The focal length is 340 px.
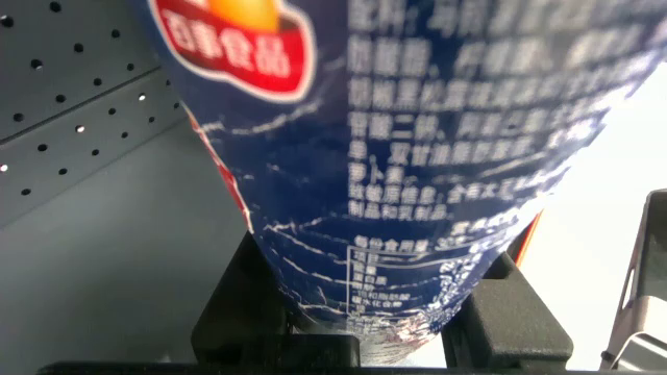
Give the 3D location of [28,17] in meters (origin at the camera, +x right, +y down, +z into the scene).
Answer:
(-0.167, -0.096, 0.186)

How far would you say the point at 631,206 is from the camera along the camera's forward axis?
46.0 cm

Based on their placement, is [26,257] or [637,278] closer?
[26,257]

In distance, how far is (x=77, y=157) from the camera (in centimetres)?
24.5

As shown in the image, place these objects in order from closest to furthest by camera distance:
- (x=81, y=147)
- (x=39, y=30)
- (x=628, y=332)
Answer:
1. (x=39, y=30)
2. (x=81, y=147)
3. (x=628, y=332)

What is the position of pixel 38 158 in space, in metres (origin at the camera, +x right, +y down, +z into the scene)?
(-0.196, -0.022, 0.224)

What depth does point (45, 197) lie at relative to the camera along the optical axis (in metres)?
0.239

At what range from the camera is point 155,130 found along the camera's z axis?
28.8 centimetres

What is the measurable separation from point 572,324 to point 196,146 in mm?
434

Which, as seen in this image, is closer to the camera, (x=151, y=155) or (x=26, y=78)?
(x=26, y=78)

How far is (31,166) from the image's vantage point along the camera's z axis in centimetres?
22.3

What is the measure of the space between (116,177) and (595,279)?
1.691 feet

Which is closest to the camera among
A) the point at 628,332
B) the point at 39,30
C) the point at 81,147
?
the point at 39,30

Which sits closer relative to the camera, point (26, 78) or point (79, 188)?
point (26, 78)

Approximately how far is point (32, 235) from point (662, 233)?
0.620 meters

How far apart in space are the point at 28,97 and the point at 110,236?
110 millimetres

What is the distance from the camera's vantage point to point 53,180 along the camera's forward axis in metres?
0.238

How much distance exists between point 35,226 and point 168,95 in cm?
13.4

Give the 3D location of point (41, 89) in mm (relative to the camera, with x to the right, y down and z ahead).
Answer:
(-179, -63, 206)

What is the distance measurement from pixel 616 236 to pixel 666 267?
0.236 feet

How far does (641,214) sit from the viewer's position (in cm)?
45.3

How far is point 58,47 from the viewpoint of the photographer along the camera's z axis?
0.667 ft

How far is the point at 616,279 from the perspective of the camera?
1.317 feet
